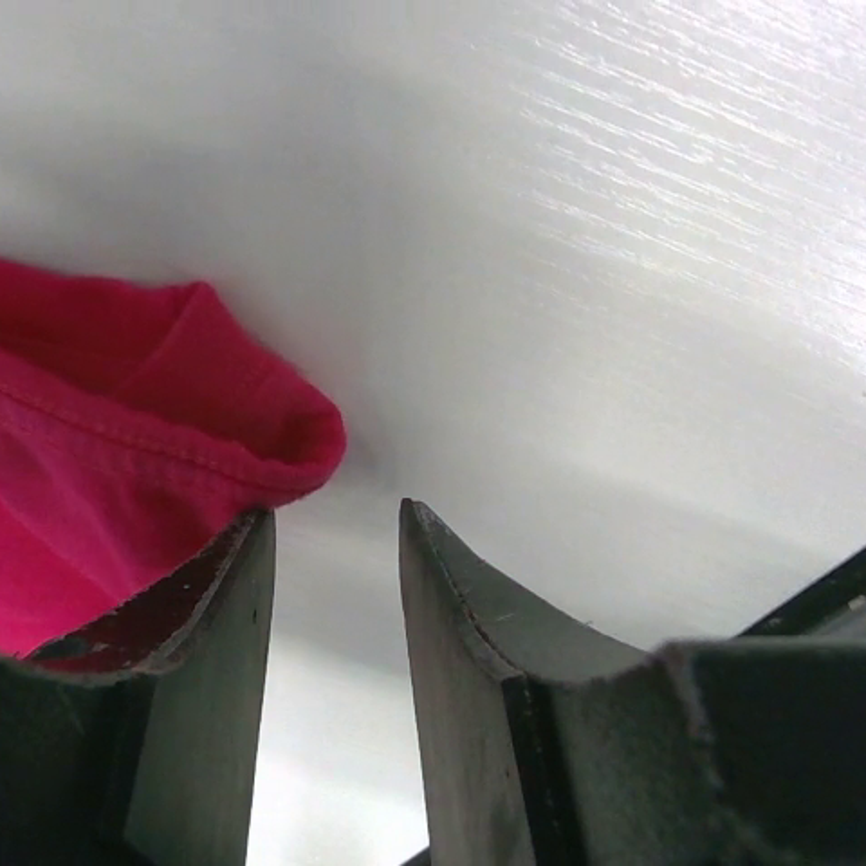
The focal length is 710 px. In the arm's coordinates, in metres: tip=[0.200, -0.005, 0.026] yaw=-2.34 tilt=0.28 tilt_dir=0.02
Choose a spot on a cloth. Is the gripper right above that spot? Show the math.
Cloth: pixel (2, 442)
Going straight down, the gripper lands at: (349, 461)
Offset right in the image ~ -0.073 m
Offset up in the image ~ 0.009 m
Image right, in the arm's axes = (cos(yaw), sin(yaw)) = (cos(-2.34), sin(-2.34)) = (-0.696, -0.718)
Image up, in the arm's axes = (-sin(yaw), cos(yaw)) = (0.718, -0.696)
Move = offset right * image right + offset up * image up = -0.073 * (-0.696, -0.718) + 0.009 * (0.718, -0.696) = (0.057, 0.046) m
Target = tip + move = (0.200, -0.005) + (0.057, 0.046) = (0.257, 0.041) m
Length of the move = sqrt(0.057**2 + 0.046**2) = 0.073 m
Lined up (within 0.02 m)? 0.073 >= 0.02, so no
